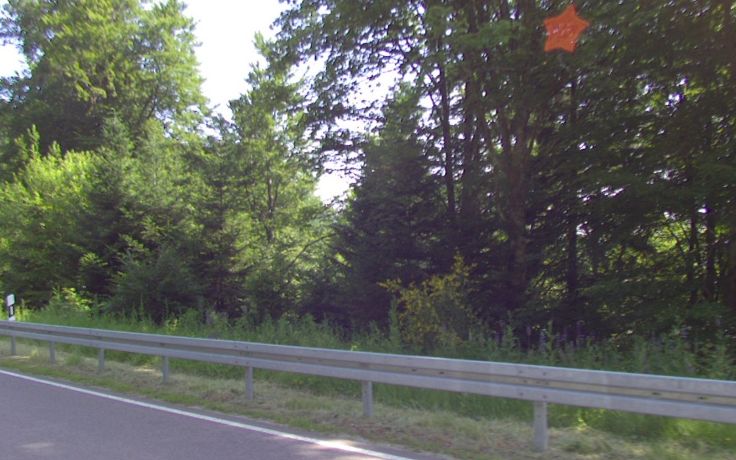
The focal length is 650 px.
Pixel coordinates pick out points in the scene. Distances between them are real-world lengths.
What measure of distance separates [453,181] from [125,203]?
42.3 ft

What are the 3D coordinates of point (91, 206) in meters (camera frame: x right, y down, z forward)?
(-12.00, -0.98, 27.70)

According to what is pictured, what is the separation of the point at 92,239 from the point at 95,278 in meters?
2.27

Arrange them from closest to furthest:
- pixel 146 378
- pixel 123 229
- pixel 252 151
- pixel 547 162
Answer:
1. pixel 146 378
2. pixel 547 162
3. pixel 123 229
4. pixel 252 151

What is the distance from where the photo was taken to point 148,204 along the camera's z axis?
24.2 m

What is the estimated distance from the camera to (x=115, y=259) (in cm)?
2398

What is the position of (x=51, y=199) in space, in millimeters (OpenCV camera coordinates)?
(-13901, -1312, 28002)

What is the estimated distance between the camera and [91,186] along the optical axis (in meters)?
24.8

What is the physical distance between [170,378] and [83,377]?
147cm

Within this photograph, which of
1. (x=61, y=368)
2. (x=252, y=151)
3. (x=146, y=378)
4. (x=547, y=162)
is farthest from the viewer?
(x=252, y=151)

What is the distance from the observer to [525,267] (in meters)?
16.0

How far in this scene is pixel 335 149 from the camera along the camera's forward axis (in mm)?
20021

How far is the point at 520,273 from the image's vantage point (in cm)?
1600

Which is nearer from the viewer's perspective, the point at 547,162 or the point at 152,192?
the point at 547,162

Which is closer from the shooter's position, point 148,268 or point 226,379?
point 226,379

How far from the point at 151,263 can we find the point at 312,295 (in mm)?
7212

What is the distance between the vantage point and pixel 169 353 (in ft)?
30.3

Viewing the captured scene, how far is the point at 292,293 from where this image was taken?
1888cm

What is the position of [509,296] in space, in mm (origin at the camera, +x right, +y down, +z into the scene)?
(3511, 1618, 16413)

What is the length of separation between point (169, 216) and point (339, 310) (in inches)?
364

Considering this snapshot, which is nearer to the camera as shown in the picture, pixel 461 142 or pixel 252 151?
pixel 461 142

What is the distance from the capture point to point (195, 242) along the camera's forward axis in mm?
24536

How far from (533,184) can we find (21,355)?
12.8m
